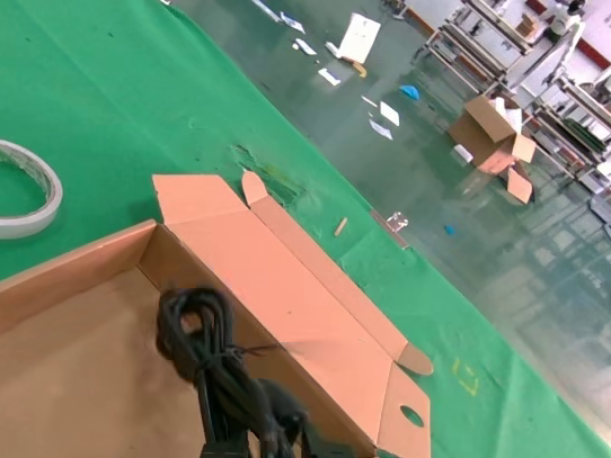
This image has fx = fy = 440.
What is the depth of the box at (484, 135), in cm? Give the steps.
Actual span ≈ 60.5 cm
Edges: (462, 114), (514, 163)
Span in the image = √((514 - 462)² + (163 - 114)²) = 71 px
Distance from the camera = focal length · actual span / span in the image = 440 · 60.5 / 71 = 374.9 cm
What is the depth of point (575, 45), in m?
5.635
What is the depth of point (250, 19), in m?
3.265
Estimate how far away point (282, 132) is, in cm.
66.3
